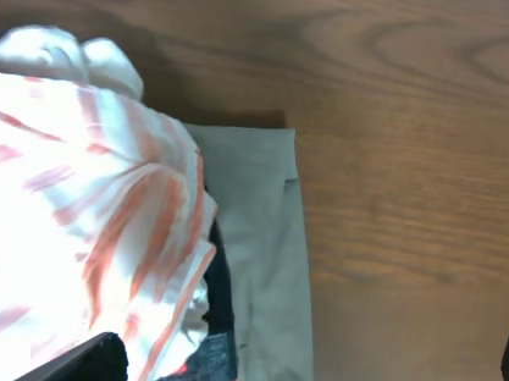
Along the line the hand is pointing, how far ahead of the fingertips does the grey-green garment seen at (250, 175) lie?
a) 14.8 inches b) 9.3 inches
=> b)
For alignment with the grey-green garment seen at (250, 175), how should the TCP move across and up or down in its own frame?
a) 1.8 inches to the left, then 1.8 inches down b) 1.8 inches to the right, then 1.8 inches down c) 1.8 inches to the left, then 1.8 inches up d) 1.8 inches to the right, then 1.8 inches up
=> a)
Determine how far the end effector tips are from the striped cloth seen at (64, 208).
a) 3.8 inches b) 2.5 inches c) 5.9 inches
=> c)
